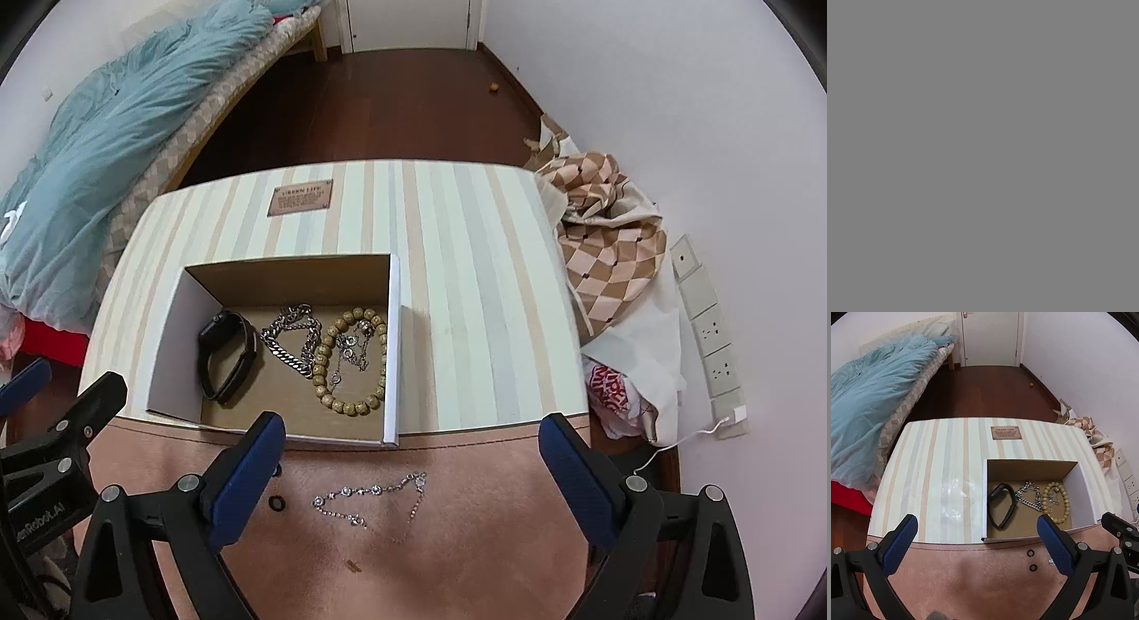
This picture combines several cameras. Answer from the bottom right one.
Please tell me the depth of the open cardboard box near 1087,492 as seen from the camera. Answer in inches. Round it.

Approximately 8 in.

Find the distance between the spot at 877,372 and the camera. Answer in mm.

Approximately 419 mm.

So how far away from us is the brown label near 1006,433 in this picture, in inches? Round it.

Approximately 14 in.

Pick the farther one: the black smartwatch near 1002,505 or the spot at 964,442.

The spot at 964,442.

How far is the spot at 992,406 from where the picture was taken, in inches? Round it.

Approximately 48 in.

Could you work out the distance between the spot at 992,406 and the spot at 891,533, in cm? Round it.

Approximately 128 cm.

